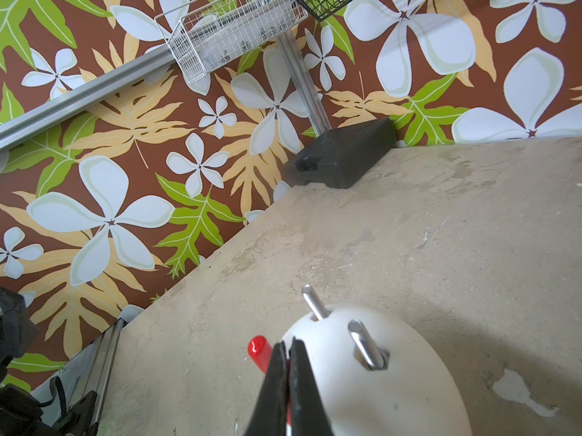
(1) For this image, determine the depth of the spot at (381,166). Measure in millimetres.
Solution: I'd say 523 mm.
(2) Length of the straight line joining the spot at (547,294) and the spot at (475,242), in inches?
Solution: About 3.0 in.
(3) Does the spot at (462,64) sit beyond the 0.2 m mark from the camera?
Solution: yep
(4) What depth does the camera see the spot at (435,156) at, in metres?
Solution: Its depth is about 0.449 m.
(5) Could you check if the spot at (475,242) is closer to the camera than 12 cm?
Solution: nope
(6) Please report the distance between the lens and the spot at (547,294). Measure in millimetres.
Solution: Around 206 mm.
